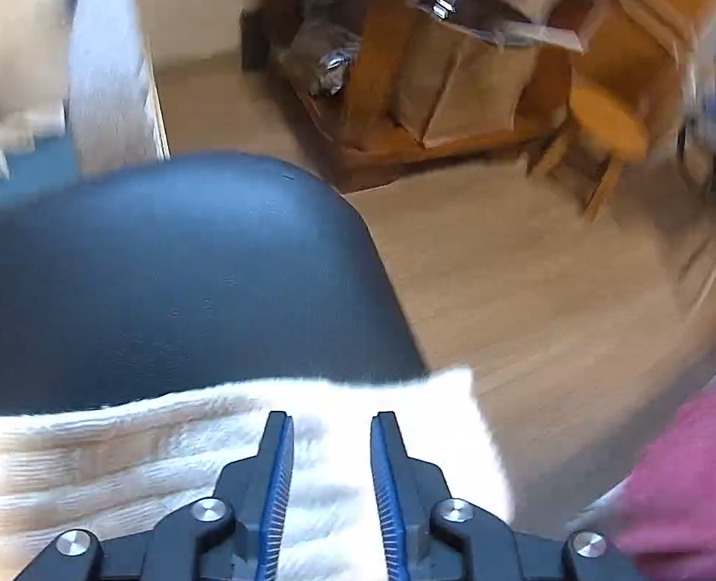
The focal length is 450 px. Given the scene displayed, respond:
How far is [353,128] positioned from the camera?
0.742 meters

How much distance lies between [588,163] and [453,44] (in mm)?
622

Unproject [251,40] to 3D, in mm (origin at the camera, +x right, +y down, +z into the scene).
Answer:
(-252, -617, 955)

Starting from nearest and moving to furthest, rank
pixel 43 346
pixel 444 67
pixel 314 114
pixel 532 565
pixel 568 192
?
pixel 532 565
pixel 43 346
pixel 444 67
pixel 314 114
pixel 568 192

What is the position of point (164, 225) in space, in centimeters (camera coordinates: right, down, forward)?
(-10.4, -3.6, 22.4)

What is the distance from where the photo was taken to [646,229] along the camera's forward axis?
0.995 meters

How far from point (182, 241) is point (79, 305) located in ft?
0.210

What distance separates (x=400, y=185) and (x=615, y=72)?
93.5cm

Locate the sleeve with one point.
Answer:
[166, 465]

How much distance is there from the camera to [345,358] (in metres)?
0.206

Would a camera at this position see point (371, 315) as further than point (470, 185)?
No

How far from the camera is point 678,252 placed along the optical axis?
986 mm

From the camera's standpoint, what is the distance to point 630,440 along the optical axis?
0.721m

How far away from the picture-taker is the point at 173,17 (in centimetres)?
84.5

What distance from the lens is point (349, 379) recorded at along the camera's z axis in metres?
0.202

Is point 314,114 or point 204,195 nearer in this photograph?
point 204,195

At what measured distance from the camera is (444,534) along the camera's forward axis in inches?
2.89

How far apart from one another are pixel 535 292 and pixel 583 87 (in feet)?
1.765
